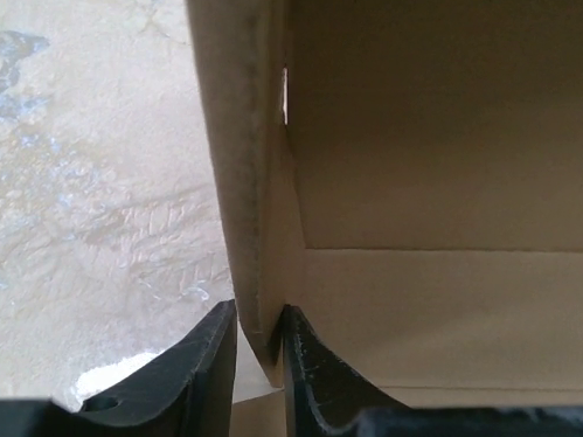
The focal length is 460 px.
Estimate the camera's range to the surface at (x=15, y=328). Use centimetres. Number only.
19.7
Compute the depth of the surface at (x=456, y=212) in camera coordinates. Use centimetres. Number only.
17.1
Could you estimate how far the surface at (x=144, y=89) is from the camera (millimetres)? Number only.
237
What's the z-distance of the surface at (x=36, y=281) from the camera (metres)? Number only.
0.204
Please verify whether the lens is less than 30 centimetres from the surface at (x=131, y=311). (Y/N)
Y
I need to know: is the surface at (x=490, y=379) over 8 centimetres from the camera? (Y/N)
Y
